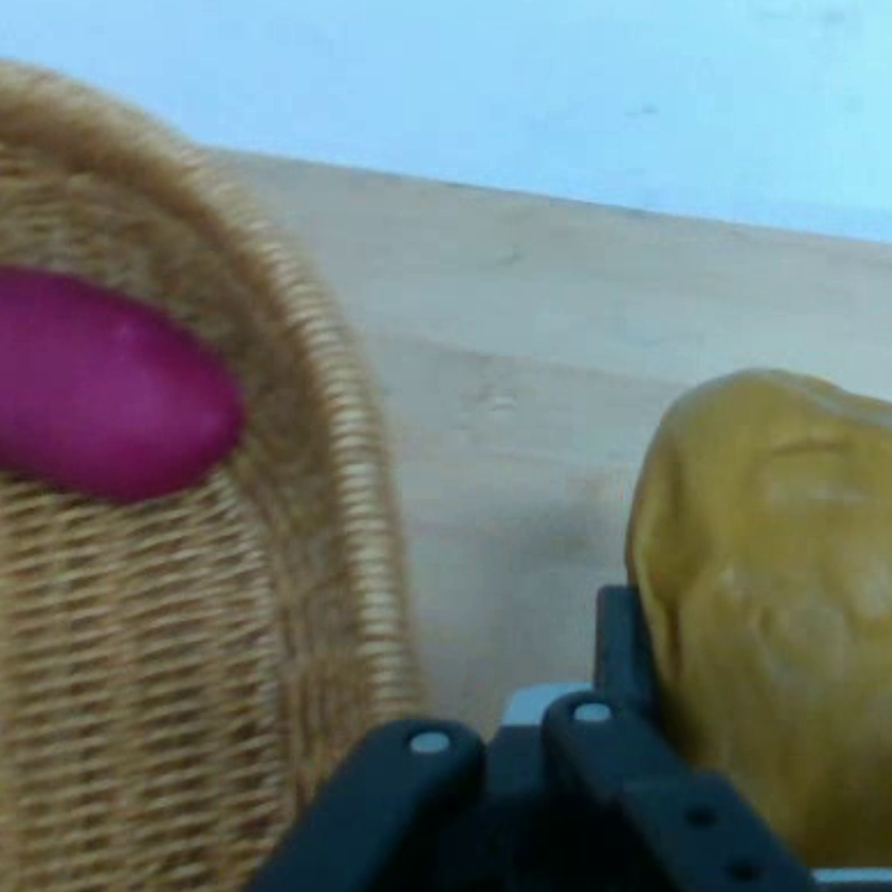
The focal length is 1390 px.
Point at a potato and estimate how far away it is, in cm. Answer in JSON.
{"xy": [824, 555], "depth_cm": 16.9}
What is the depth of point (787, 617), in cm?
16.6
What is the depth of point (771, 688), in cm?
16.4
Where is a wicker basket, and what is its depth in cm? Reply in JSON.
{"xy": [104, 695], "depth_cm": 33.3}
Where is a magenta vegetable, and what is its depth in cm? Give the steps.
Pixel: (51, 378)
Edges: (28, 474), (66, 278)
Size in the image = sqrt((66 - 28)^2 + (474 - 278)^2) = 200 px
Actual size: about 4.6 cm
Depth = focal length * actual size / size in the image = 1390 * 4.6 / 200 = 32.0 cm
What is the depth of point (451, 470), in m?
0.343
